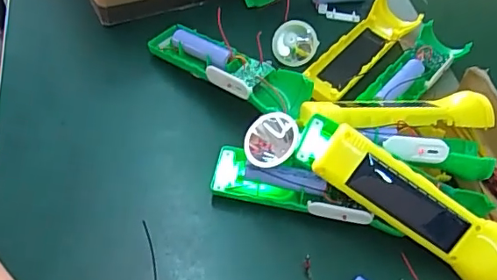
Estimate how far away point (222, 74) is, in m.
0.452
